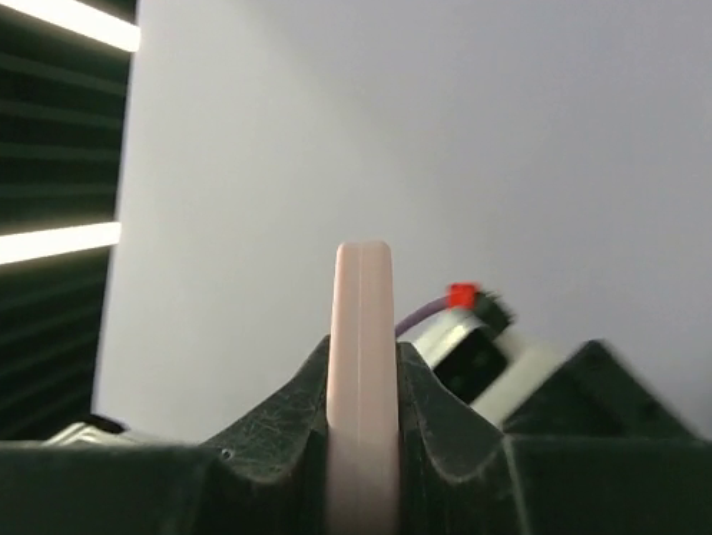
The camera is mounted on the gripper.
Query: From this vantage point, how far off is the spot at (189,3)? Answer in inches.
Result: 30.6 inches
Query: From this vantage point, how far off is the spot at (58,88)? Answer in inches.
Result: 99.9 inches
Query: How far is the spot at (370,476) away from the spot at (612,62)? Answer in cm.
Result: 72.6 centimetres
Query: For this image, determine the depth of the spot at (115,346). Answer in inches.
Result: 35.4 inches
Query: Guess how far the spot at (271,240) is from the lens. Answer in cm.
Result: 81.1 centimetres
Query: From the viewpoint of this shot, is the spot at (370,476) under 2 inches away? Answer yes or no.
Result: no
